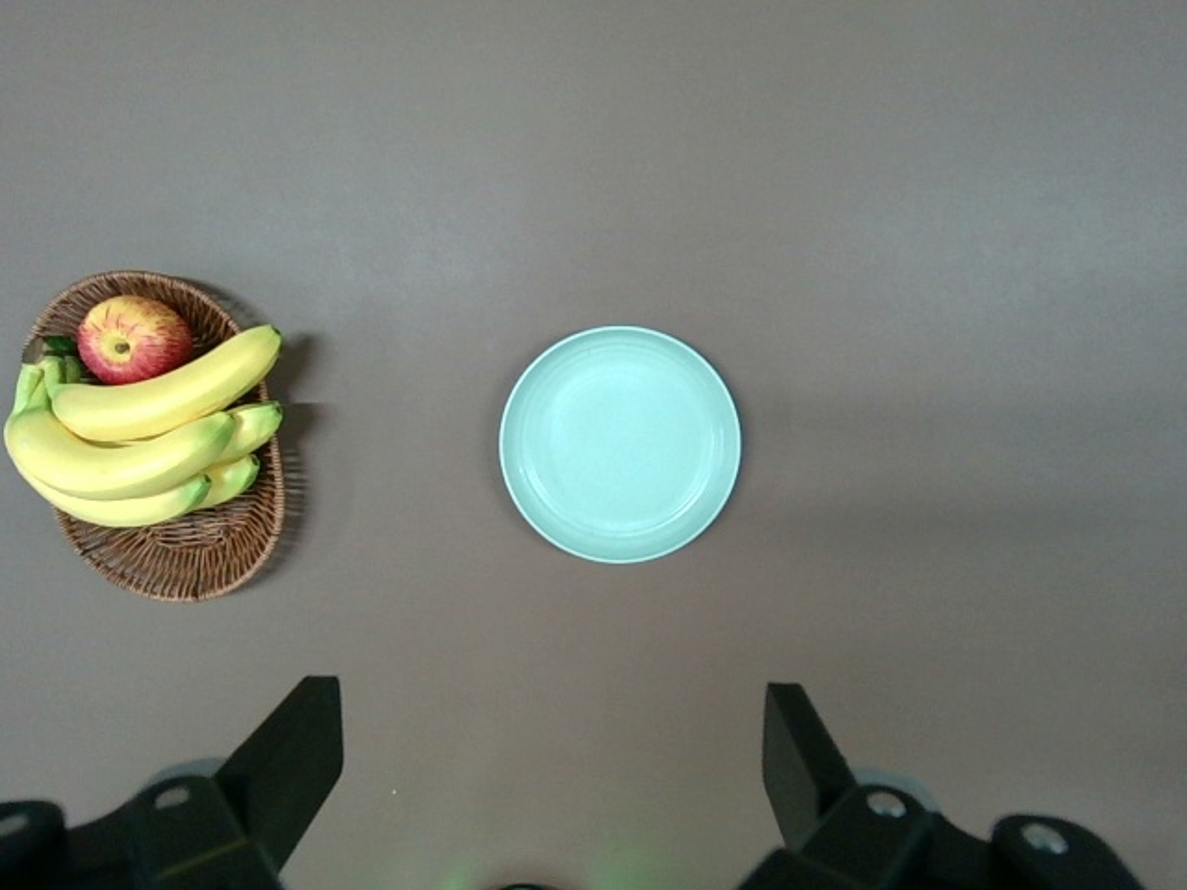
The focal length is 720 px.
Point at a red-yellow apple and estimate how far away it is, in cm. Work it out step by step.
Position in the image: (132, 340)
Edges: (120, 297), (147, 378)
Span in pixels = √((147 − 120)² + (378 − 297)²) = 85 px
Real span ≈ 6.3 cm
Depth = focal length × real span / span in pixels = 720 × 6.3 / 85 = 53.4 cm
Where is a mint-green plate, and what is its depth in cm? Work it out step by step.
Position in the image: (620, 442)
Edges: (499, 445), (740, 445)
Span in pixels = 740 − 499 = 241 px
Real span ≈ 20.0 cm
Depth = focal length × real span / span in pixels = 720 × 20.0 / 241 = 59.8 cm
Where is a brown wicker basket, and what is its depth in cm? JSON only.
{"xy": [178, 546], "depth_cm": 63.5}
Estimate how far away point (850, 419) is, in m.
0.612
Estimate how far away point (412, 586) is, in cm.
64.7
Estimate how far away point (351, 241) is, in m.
0.593
